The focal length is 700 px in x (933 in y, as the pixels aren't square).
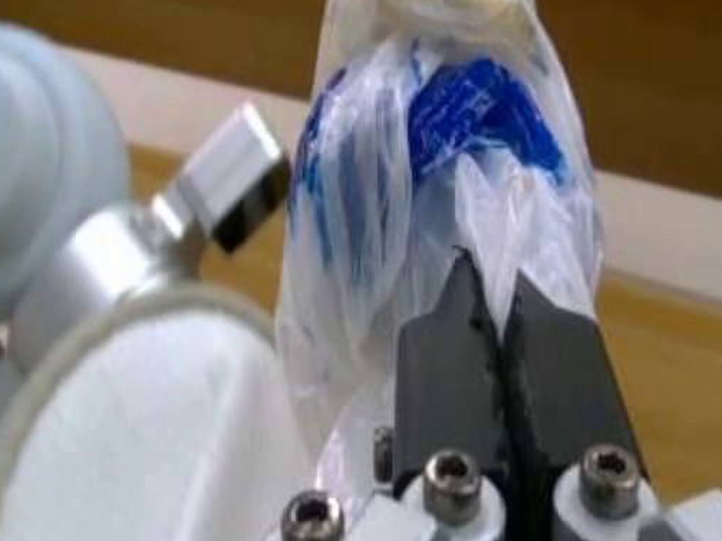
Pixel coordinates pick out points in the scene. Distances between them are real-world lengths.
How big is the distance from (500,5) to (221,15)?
823 mm

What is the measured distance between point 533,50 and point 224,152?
0.176 m

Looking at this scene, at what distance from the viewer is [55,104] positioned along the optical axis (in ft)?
0.972

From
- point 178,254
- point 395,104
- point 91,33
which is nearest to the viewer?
point 395,104

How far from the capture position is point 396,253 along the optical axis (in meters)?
0.147

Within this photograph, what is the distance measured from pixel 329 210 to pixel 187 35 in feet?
2.790

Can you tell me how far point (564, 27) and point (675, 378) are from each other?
0.439 metres

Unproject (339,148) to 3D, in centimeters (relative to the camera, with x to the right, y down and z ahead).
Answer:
(-0.4, -2.0, 15.4)

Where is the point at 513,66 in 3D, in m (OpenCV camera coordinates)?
(0.034, -0.034, 0.154)

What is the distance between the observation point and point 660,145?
705mm

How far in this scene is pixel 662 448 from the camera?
14.45 inches

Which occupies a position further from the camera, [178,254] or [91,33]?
[91,33]

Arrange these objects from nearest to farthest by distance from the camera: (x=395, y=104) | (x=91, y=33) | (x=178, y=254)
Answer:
(x=395, y=104), (x=178, y=254), (x=91, y=33)

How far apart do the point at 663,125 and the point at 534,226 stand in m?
0.637

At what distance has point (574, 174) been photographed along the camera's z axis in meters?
0.149

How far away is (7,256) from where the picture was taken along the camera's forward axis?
0.293 meters

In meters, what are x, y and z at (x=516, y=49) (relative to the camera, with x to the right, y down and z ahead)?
(0.035, -0.037, 0.154)

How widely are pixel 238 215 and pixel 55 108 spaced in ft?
0.259

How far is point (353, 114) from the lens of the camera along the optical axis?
0.504 feet

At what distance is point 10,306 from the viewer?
299mm

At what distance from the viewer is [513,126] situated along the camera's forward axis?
14.8 centimetres
